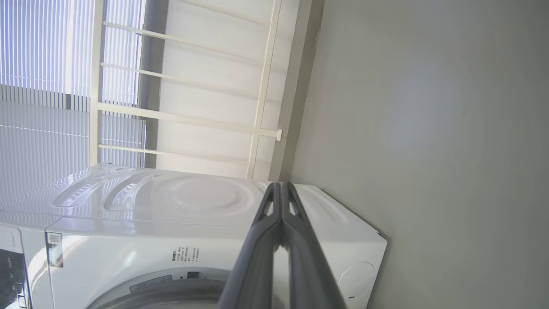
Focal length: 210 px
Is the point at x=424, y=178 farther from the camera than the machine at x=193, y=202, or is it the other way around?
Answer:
machine at x=193, y=202
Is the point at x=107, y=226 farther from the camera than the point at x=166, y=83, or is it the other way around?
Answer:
point at x=166, y=83
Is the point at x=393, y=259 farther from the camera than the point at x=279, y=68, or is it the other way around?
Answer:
point at x=279, y=68
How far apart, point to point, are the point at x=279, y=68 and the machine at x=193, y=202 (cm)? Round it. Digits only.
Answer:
91
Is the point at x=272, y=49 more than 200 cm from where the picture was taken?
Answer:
no
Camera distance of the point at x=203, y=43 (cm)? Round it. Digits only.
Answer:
100
